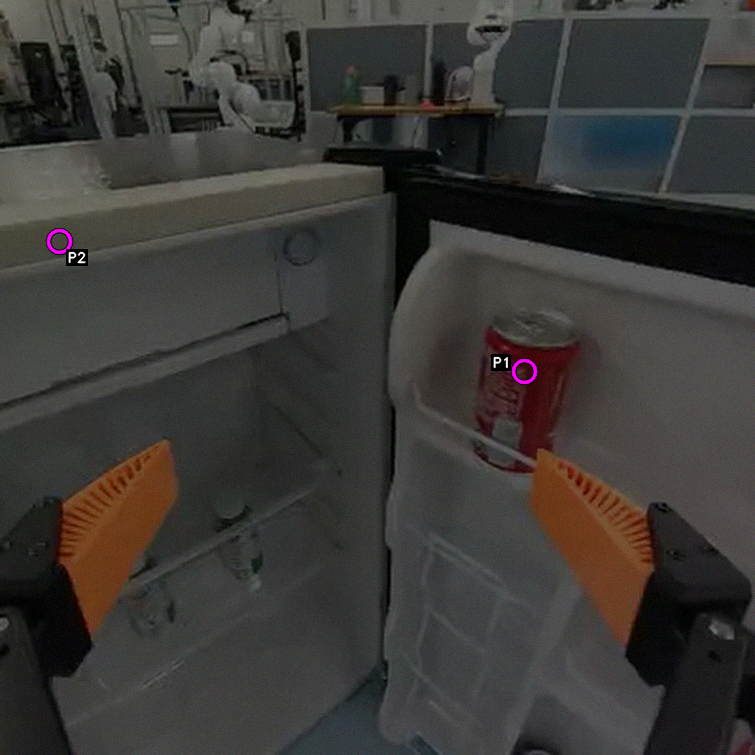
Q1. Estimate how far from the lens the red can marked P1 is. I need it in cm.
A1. 27.0 centimeters.

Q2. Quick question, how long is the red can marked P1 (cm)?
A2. 8.8 centimeters.

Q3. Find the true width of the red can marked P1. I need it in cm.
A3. 5.0 centimeters.

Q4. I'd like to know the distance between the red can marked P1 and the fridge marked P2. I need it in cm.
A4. 27.3 centimeters.

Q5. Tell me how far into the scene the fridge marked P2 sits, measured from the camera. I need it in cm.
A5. 24.6 centimeters.

